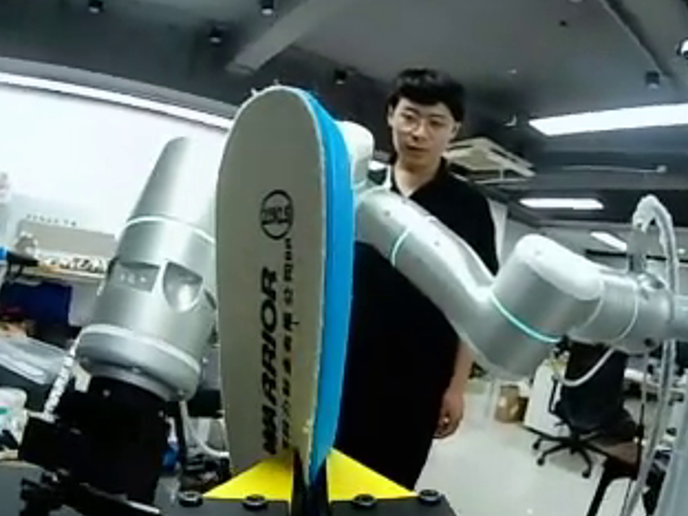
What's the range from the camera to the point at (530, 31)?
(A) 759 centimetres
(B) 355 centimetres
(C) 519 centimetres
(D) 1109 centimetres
(B)
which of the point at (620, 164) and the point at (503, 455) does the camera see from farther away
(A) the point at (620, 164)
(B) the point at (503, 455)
(A)
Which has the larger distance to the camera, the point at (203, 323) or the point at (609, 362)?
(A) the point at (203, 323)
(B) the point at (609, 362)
(B)
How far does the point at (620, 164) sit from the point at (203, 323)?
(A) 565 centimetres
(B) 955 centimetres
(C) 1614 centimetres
(A)
